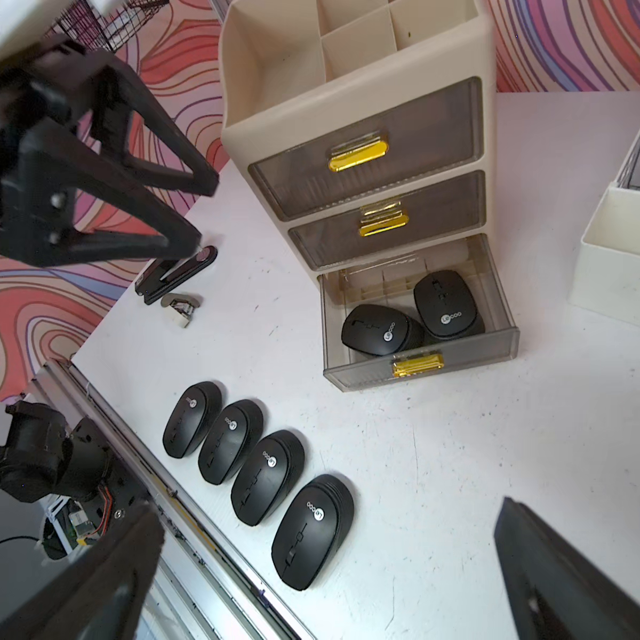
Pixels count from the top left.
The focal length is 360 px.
After mirroring the image top-to-bottom, on which side of the gripper, left or right, would the gold handle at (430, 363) sit?
Answer:
right
If you were aiming the camera, would you swing it left or right to put the gold handle dead centre?
Answer:
right
